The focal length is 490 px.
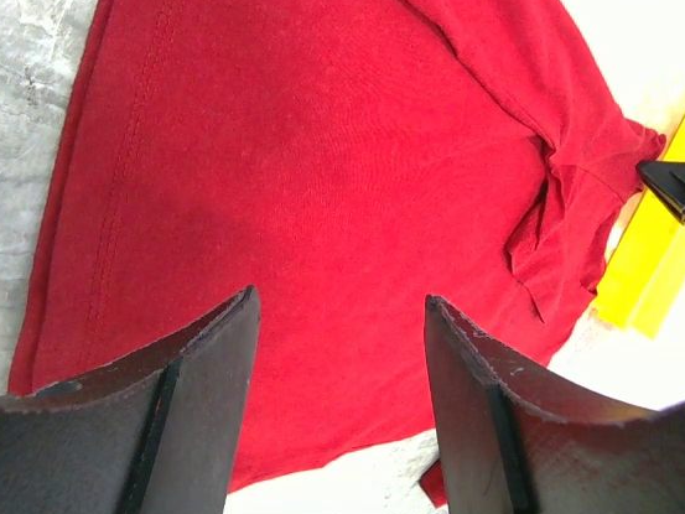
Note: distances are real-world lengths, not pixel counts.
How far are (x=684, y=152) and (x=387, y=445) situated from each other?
567mm

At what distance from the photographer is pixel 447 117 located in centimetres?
31.9

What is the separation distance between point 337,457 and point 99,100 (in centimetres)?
31.2

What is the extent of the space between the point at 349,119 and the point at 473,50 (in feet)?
0.337

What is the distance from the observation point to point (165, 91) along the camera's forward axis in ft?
0.656

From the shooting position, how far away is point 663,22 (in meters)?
0.494

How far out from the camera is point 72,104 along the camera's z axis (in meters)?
0.181

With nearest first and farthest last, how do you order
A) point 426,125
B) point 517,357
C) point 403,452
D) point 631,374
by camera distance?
point 517,357 < point 426,125 < point 403,452 < point 631,374

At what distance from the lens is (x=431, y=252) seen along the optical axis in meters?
0.370

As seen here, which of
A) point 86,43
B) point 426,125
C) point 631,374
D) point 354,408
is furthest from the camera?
point 631,374

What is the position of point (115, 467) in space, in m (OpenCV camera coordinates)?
(-0.030, 0.028, 0.066)

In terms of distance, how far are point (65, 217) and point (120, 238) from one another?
0.080 feet

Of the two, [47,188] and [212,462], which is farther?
[47,188]

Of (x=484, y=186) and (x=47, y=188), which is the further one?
(x=484, y=186)

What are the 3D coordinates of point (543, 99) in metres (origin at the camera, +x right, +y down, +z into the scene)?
(0.160, -0.125, 0.375)

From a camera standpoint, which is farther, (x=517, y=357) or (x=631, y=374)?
(x=631, y=374)

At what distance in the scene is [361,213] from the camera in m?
0.303

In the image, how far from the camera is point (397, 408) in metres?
0.425

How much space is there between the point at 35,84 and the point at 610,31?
0.460m

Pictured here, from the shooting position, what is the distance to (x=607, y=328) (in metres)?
0.816

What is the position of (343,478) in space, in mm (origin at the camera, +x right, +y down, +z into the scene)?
(1, 192, 422)

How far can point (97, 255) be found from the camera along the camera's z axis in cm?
20.8
